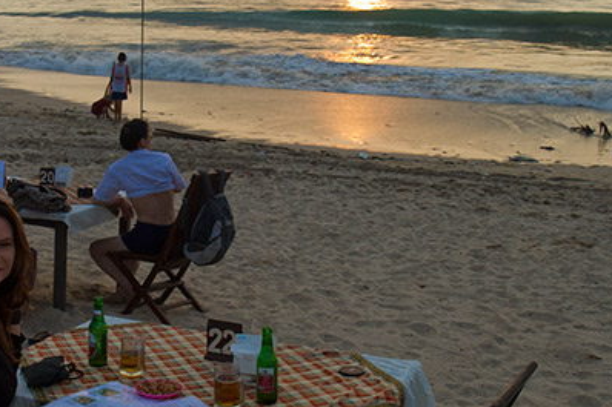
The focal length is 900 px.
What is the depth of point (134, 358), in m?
3.07
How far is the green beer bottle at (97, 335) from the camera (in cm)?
316.0
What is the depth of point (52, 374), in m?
2.96
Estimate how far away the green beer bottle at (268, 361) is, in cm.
285.0
